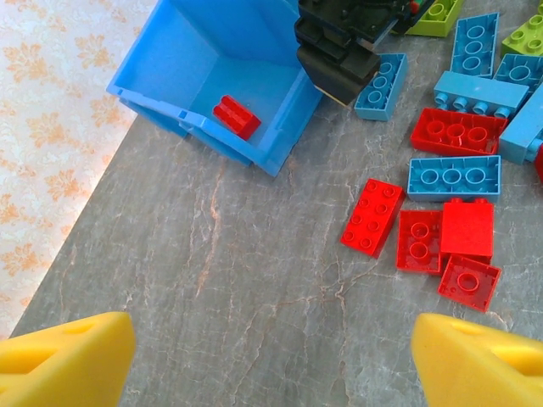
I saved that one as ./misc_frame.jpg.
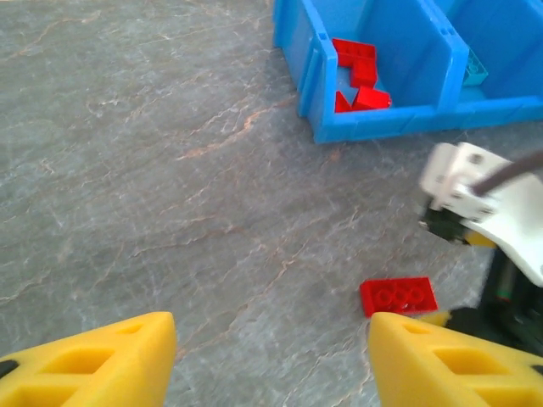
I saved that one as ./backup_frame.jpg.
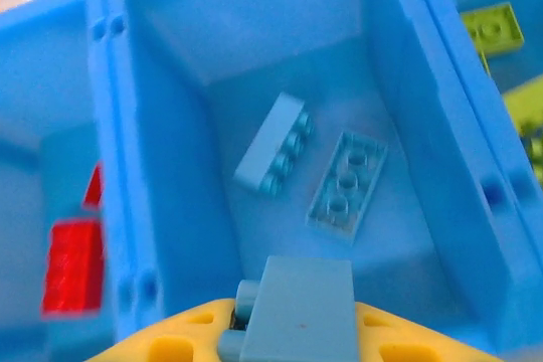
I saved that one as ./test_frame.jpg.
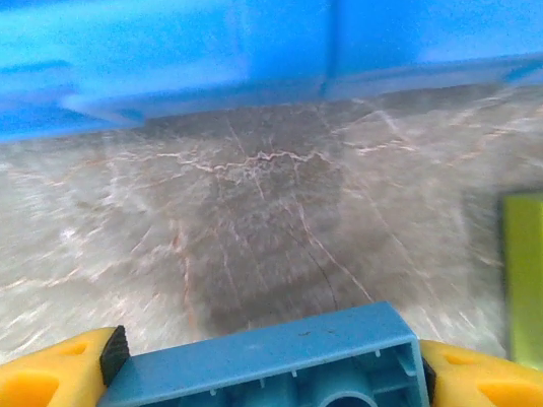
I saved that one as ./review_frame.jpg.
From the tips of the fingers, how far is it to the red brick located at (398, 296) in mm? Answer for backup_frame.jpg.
253 mm
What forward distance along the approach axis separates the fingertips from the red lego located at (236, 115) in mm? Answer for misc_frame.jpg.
351 mm
